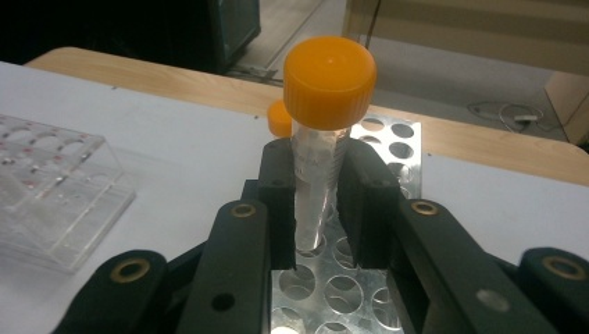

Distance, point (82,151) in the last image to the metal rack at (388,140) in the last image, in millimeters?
About 225 millimeters.
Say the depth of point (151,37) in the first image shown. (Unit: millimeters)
About 1338 millimeters.
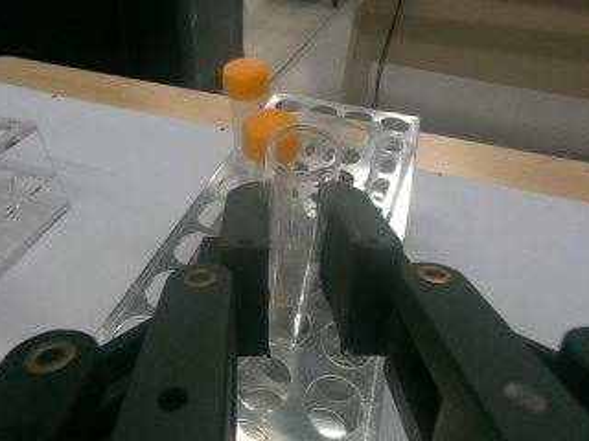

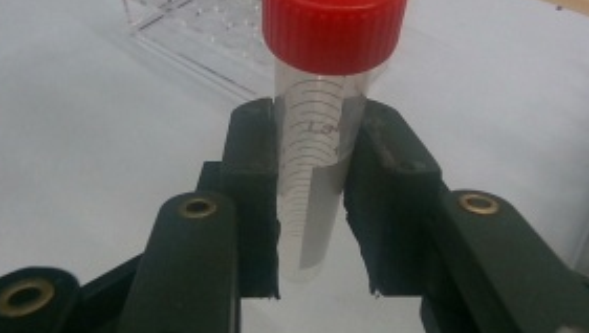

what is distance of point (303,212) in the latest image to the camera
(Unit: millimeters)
About 92 millimeters.
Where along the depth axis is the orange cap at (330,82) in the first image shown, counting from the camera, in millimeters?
About 54 millimeters.
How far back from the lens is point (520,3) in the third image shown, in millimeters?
About 341 millimeters.
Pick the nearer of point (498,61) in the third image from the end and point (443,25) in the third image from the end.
Point (443,25) in the third image from the end.
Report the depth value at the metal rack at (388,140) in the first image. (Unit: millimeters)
About 231 millimeters.
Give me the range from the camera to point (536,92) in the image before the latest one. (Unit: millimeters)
About 2150 millimeters.
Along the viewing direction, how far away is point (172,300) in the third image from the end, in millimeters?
About 61 millimeters.
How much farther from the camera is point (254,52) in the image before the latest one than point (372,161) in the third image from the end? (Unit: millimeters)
2259 millimeters.
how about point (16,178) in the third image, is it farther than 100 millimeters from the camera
Yes.
